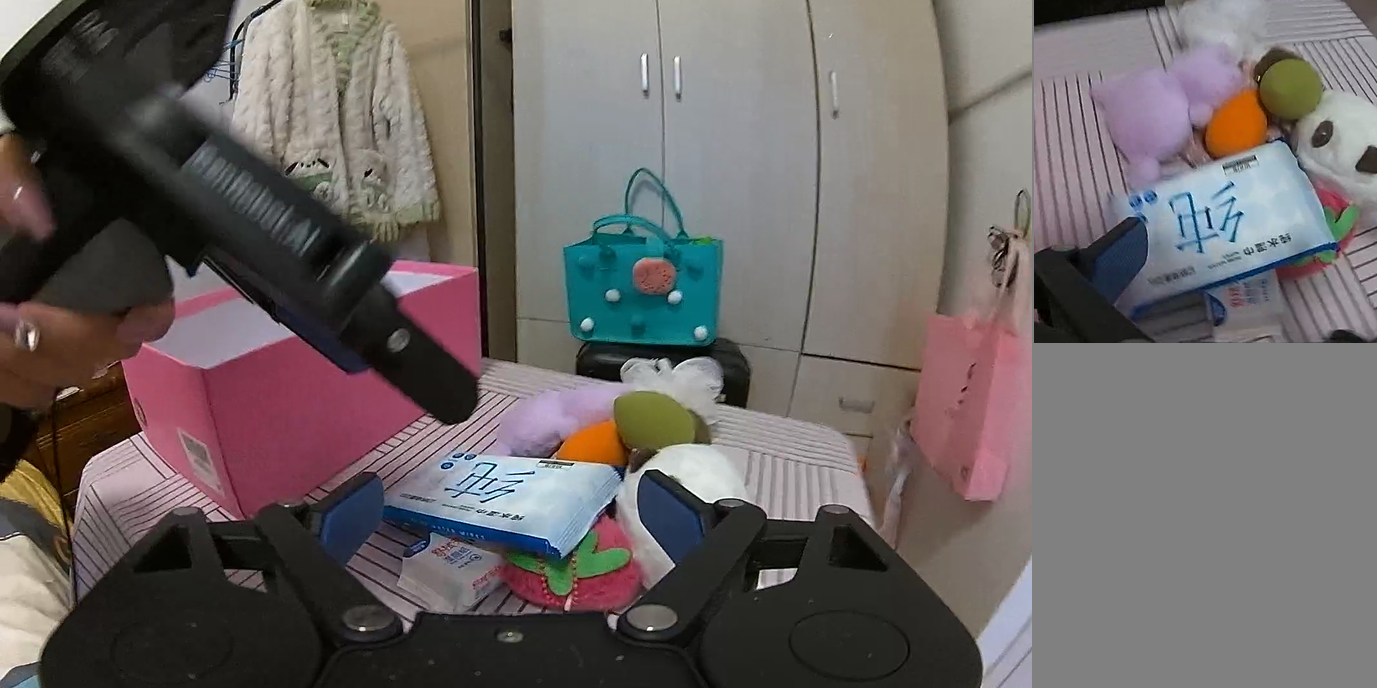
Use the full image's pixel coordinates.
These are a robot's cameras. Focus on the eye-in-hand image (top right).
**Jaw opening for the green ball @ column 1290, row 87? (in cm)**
around 4.4 cm

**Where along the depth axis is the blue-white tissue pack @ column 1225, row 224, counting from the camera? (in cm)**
around 25.1 cm

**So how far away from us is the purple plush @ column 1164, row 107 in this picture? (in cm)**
around 29.4 cm

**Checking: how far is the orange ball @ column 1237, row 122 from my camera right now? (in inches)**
around 11.6 in

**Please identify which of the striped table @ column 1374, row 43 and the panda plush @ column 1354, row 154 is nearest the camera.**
the panda plush

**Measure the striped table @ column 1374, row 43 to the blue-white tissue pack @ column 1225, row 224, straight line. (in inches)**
around 11.5 in

